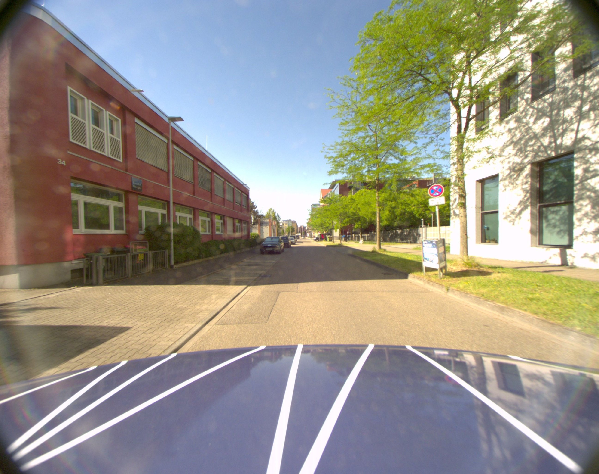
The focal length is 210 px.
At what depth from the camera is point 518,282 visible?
629cm

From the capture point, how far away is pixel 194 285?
24.0 ft

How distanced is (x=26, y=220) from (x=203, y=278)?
17.0 feet

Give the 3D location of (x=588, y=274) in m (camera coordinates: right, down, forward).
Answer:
(9.92, 1.22, 7.24)

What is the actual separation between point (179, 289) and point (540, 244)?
15015 millimetres

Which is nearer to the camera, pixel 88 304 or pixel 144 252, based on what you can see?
pixel 88 304

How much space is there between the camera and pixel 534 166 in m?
9.37

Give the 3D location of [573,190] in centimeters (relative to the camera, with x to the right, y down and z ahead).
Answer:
(1035, -184, 796)

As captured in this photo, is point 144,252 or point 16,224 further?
point 144,252

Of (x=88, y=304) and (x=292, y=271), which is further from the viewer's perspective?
(x=292, y=271)

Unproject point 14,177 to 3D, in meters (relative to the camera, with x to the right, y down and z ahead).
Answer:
(-8.19, -1.76, 6.01)

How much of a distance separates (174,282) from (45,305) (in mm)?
3032

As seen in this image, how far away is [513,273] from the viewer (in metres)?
7.82

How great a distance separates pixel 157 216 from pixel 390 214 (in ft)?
87.3

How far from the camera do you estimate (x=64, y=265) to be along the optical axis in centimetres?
687

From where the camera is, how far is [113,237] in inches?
353

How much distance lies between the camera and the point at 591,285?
19.2 ft

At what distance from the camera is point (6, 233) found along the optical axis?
19.8ft

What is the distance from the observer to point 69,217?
7087 mm

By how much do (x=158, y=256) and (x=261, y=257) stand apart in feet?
26.3

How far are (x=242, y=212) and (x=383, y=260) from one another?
795 inches

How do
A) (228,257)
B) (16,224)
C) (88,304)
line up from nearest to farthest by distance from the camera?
(88,304)
(16,224)
(228,257)

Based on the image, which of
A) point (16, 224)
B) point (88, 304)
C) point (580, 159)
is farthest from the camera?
point (580, 159)
